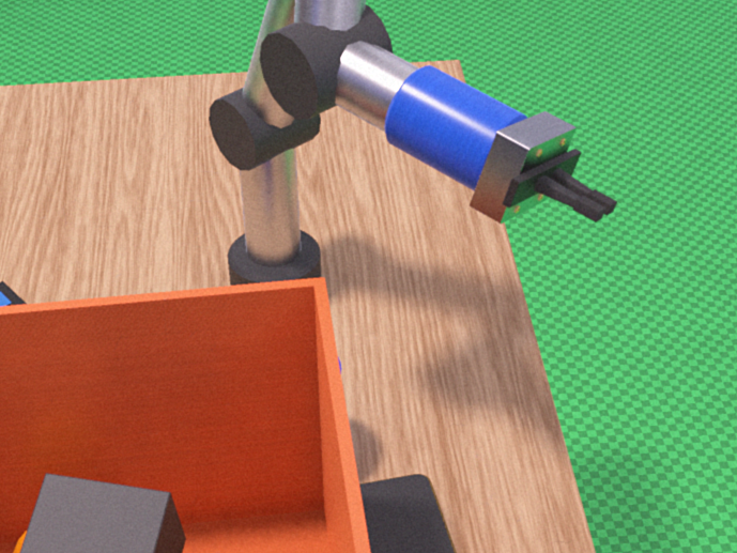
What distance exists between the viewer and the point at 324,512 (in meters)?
1.041

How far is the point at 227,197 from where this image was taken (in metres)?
1.358

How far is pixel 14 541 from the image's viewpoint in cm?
102.3

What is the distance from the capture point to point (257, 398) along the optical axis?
0.963 metres

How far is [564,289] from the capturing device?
2.673 meters

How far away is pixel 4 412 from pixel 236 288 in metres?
0.184

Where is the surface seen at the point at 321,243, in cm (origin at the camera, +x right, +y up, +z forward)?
(-4.4, 3.1, 130.0)

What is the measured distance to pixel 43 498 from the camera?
0.814 meters

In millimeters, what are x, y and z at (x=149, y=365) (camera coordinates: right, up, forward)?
(-146, -59, 931)

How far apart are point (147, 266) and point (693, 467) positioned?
131.5 centimetres

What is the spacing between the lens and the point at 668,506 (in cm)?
224.8

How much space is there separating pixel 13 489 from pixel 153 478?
9.8 cm

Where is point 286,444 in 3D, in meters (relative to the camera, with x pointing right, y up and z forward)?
(-0.059, -0.120, 0.995)

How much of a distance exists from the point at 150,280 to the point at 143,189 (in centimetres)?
14.2

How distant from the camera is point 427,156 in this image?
90.9 cm

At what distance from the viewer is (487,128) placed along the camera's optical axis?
0.884 meters

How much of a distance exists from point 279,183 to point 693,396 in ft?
4.790

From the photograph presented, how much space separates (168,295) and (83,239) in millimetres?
433
